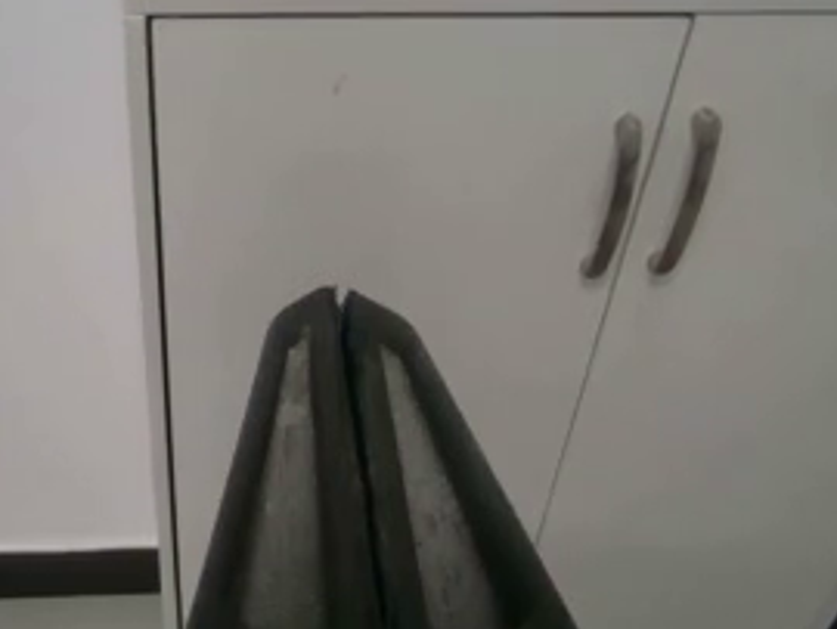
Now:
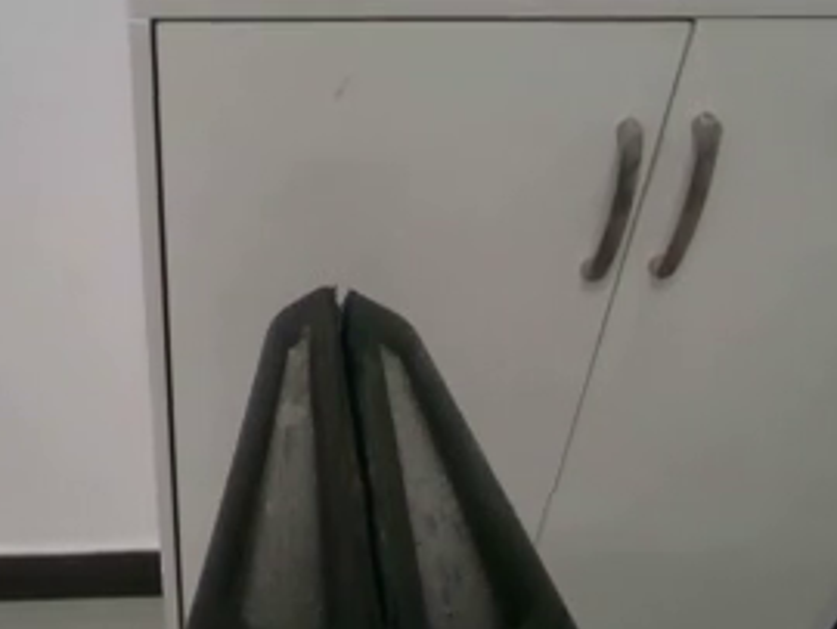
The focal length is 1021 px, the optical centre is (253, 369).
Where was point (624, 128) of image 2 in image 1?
[622, 124]
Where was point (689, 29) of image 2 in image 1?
[688, 24]
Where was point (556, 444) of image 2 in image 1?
[555, 442]
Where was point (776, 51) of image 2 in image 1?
[776, 46]
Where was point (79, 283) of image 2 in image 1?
[76, 281]
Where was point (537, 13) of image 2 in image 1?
[535, 9]
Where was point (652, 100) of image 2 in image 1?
[650, 96]
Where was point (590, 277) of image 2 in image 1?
[589, 274]
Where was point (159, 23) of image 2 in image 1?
[155, 19]
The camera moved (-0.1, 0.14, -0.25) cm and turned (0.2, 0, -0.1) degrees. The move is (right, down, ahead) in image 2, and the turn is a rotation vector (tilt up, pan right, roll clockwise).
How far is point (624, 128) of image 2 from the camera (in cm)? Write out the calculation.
Match in image 1: (622, 124)
Lens distortion: small
Without the rotation = (622, 124) rotated by (-0.2, 0, 0.1) degrees = (622, 128)
Disparity in x = 622 − 624 = -2 px, too small to triangulate
Depth by eye ≈ 50.0 cm
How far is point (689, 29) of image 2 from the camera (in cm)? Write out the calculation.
Match in image 1: (688, 24)
Lens distortion: small
Without the rotation = (688, 24) rotated by (-0.2, 0, 0.1) degrees = (688, 29)
Disparity in x = 688 − 689 = -1 px, too small to triangulate
Depth by eye ≈ 47.2 cm
